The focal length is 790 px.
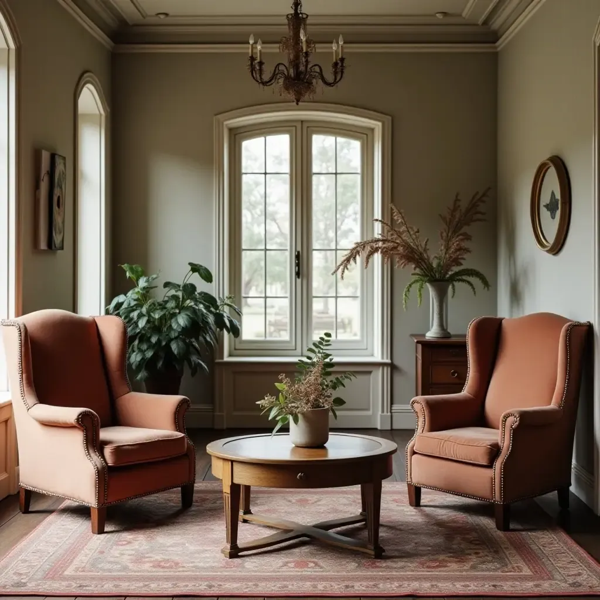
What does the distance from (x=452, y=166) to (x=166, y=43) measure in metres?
2.48

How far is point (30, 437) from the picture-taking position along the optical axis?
13.2 feet

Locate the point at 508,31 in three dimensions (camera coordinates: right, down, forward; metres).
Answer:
(1.56, -2.01, 5.89)

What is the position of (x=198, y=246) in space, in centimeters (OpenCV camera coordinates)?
(-81, -43, 634)

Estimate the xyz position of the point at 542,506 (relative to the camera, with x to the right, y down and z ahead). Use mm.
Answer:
(1313, 1120, 4266)

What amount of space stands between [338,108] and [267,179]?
2.70 ft

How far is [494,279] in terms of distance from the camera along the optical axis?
6.30m

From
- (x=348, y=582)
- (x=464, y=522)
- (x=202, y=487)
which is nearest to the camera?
(x=348, y=582)

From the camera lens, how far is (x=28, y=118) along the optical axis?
457cm

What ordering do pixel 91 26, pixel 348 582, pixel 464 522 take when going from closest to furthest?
pixel 348 582 < pixel 464 522 < pixel 91 26

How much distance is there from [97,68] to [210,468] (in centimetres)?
308

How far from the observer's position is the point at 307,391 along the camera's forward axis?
361 cm

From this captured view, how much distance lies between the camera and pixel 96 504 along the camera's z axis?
3.72 metres

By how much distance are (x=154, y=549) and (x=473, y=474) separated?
1588 mm

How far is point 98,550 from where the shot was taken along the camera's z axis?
3527 mm

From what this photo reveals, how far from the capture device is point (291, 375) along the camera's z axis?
6340 millimetres

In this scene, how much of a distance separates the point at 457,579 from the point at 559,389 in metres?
1.35

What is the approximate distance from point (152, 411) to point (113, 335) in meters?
0.54

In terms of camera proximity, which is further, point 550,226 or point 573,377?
point 550,226

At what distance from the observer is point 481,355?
15.2 ft

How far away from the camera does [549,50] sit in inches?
196

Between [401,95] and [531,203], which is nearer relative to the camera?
[531,203]
